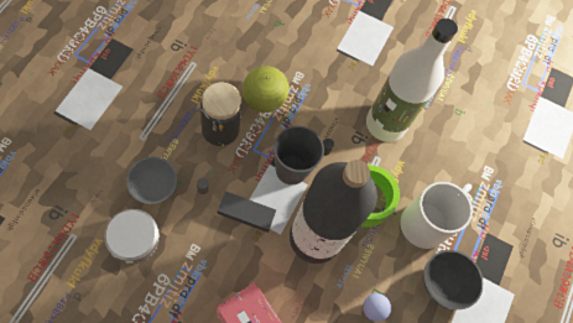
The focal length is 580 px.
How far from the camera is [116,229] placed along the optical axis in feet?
3.013

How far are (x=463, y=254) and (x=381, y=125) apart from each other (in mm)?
251

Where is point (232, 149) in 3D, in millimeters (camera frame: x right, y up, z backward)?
(-97, 22, -1032)

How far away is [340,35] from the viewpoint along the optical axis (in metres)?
1.149

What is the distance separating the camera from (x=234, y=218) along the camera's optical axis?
974 millimetres

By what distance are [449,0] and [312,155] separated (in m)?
0.481

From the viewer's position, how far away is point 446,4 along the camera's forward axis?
120.6 centimetres

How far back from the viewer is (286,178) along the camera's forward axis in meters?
0.986

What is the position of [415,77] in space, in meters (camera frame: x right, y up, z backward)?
(0.192, 0.126, -0.887)

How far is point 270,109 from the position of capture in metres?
1.026

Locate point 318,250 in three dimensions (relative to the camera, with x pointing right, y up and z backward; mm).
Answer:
(48, -134, -892)

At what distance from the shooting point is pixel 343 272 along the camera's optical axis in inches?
38.29

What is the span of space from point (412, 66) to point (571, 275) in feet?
1.512

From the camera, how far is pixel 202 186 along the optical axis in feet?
3.172

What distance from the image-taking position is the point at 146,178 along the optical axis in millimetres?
988
